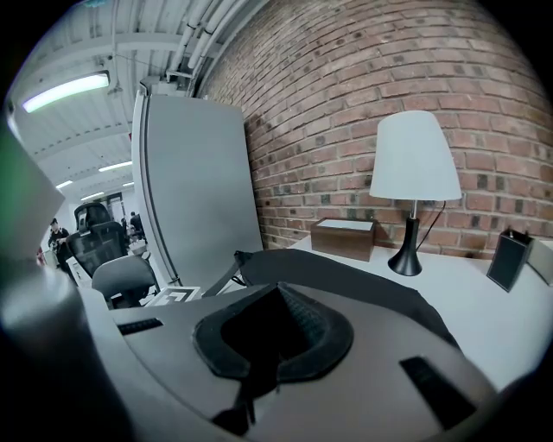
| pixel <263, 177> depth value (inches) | 28.9 |
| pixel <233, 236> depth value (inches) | 26.0 |
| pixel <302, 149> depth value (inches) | 20.4 |
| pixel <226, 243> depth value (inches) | 24.9 |
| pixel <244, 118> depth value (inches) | 28.4 |
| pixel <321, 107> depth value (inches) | 15.8 |
